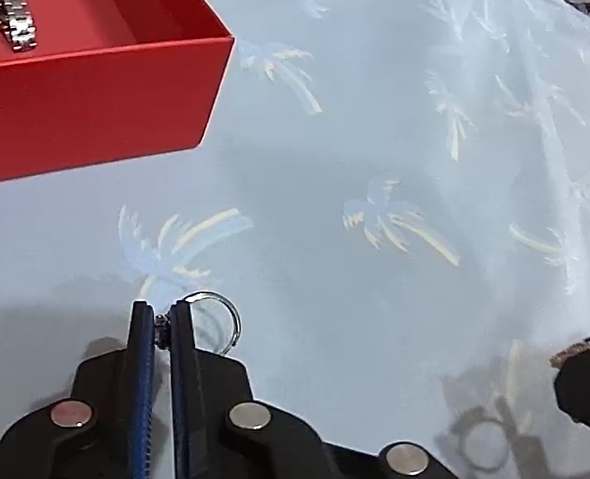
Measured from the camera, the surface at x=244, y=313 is 15.3 cm away.
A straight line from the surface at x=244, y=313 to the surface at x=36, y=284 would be 6.3 cm long.
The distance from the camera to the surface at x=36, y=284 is 13.1 cm.
